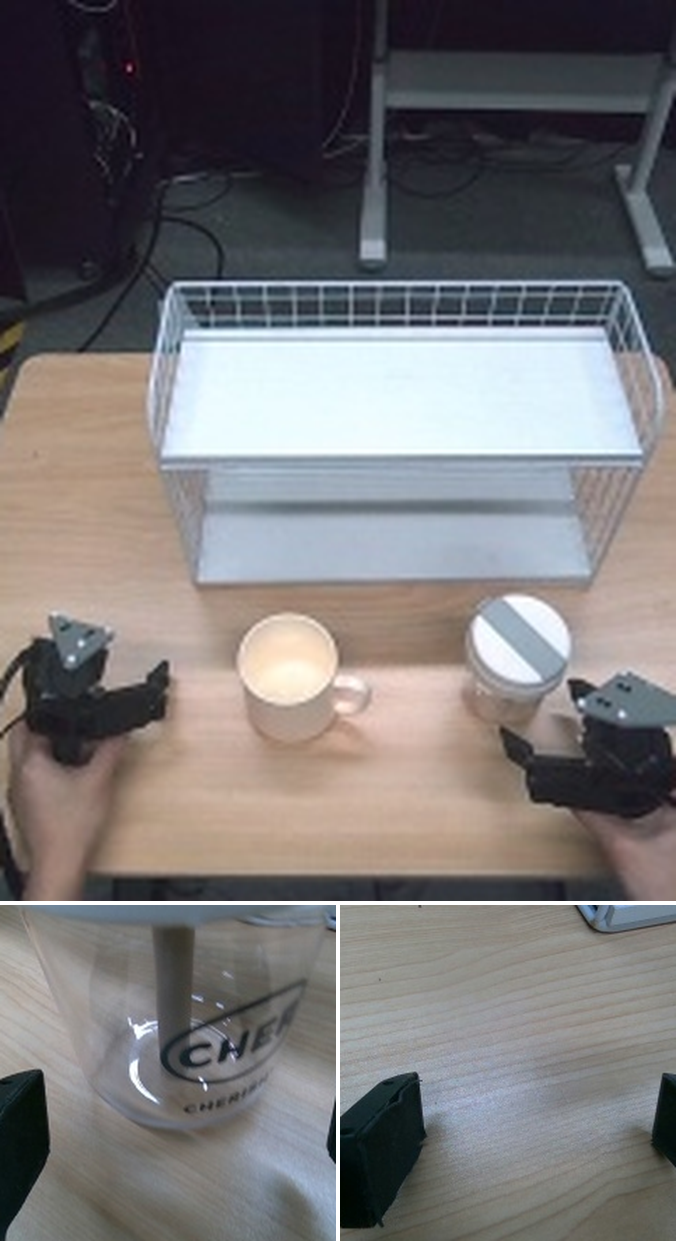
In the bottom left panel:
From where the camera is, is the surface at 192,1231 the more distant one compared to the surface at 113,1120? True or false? false
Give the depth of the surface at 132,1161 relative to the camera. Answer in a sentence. The camera is 12.1 cm from the surface at 132,1161.
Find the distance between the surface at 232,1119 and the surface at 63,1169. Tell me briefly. Best guess: 6.0 cm.
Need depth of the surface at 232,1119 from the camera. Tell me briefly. 12.9 cm from the camera.
